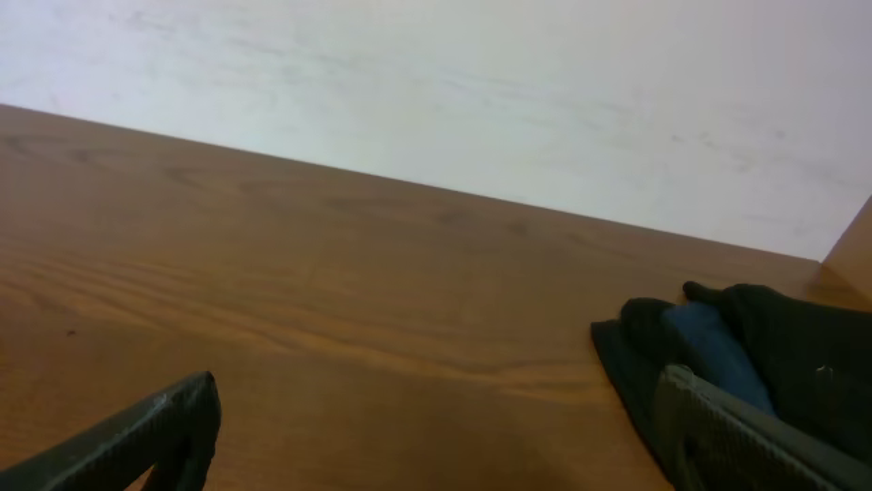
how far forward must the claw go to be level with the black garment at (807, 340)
235 mm

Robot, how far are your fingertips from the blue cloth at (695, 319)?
389 mm

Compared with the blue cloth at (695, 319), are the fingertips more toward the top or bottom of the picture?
bottom

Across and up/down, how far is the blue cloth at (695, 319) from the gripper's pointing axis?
right 238 mm and down 158 mm

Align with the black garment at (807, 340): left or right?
right

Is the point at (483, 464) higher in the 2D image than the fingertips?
no

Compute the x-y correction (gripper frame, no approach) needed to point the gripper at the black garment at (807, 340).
right 317 mm and down 158 mm

